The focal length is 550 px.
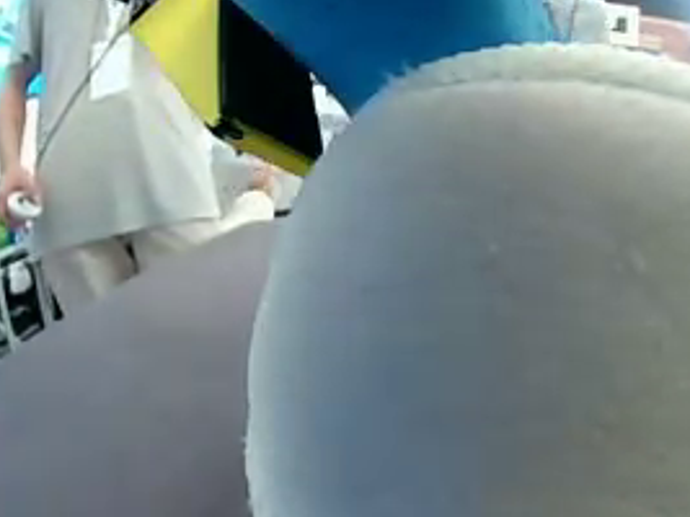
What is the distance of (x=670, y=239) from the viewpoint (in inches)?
1.58

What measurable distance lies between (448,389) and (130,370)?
1.061 ft

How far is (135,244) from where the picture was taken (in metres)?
0.960

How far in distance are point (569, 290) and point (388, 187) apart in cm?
1.9

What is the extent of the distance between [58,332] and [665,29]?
6604mm

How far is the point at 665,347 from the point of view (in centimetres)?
3.8

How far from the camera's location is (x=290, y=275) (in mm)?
57

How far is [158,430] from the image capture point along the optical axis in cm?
24.5

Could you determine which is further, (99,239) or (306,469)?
(99,239)

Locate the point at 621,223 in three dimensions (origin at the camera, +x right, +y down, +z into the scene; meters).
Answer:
(0.023, -0.004, 0.041)

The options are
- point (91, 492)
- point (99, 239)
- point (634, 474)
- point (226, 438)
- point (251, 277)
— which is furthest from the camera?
point (99, 239)

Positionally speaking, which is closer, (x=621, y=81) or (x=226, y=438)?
(x=621, y=81)

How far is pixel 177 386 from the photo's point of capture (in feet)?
0.962

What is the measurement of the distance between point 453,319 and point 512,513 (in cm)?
1.7

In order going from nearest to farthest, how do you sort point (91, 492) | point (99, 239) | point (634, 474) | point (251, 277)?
point (634, 474), point (91, 492), point (251, 277), point (99, 239)

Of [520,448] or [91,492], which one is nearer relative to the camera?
[520,448]

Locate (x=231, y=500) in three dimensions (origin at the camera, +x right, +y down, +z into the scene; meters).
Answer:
(-0.046, 0.085, 0.186)

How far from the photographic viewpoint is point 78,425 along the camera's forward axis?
25.9 centimetres

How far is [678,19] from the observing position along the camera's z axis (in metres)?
5.023

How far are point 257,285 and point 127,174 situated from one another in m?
0.592

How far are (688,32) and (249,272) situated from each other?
21.081 ft

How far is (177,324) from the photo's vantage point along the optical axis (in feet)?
1.331

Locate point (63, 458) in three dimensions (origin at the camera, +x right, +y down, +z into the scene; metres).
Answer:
(-0.144, 0.083, 0.228)
